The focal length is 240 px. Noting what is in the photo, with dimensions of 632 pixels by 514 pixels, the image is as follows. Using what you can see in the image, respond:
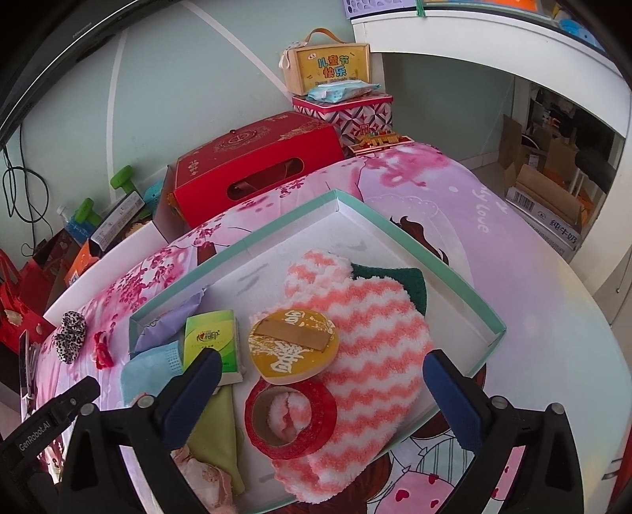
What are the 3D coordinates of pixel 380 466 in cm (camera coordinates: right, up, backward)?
(4.2, -13.2, -13.0)

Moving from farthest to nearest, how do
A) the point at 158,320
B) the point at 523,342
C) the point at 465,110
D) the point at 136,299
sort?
1. the point at 465,110
2. the point at 136,299
3. the point at 158,320
4. the point at 523,342

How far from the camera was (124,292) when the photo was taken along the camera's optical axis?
0.29 meters

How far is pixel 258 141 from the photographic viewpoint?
42.1 cm

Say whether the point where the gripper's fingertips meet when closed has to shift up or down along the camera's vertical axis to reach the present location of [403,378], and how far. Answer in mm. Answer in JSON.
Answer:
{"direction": "down", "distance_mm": 23}

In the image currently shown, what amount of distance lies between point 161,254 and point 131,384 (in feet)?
0.81

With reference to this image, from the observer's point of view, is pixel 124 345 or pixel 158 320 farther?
pixel 124 345

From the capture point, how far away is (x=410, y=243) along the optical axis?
21.1 centimetres

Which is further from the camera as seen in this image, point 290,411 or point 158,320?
point 158,320

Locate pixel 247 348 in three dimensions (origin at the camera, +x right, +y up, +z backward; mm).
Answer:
(-66, -62, -206)

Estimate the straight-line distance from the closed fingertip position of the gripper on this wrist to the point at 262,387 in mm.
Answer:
47

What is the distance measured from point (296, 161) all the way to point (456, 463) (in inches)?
19.64

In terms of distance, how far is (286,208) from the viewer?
1.045 ft

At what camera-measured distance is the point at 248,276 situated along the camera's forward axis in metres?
0.26

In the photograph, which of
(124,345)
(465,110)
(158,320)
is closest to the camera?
(158,320)

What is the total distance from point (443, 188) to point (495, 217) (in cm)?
8.3

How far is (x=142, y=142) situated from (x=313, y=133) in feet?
1.52

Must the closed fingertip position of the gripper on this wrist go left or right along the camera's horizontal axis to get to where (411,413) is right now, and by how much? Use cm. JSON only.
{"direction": "right", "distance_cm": 6.5}

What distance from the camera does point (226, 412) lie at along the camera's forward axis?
16.4 cm

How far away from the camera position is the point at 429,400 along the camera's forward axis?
15.1 centimetres

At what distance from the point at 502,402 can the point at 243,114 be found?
73.0 centimetres

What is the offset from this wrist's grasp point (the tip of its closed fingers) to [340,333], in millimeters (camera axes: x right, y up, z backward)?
(11, 3, -16)

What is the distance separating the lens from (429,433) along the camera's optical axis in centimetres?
13.7

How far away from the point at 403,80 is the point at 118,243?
0.99 metres

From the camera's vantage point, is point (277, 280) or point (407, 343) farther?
point (277, 280)

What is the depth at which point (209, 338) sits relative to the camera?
184 millimetres

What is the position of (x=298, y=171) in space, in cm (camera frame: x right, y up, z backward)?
(-4.3, 20.9, -43.8)
